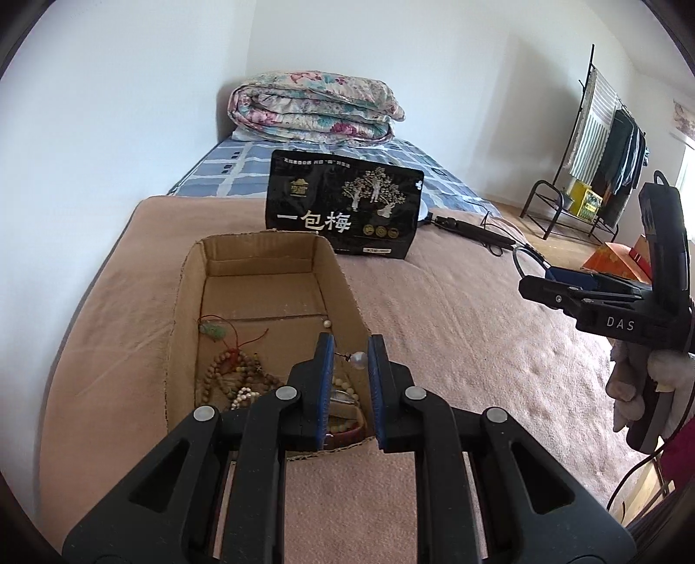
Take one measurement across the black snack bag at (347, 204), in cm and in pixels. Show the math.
Real span ~ 23.3 cm
Edge pixels: (266, 192), (418, 216)
Span in the image = sqrt((418 - 266)**2 + (216 - 192)**2) = 154 px
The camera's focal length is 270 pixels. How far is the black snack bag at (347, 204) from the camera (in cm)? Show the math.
Distance from the camera = focal length * real span / span in the image = 270 * 23.3 / 154 = 40.9 cm
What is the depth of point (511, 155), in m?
1.676
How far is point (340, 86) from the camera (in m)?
0.869
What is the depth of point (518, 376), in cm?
28.7
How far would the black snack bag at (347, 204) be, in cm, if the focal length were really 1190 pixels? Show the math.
Distance from the camera = focal length * real span / span in the image = 1190 * 23.3 / 154 = 180.0 cm
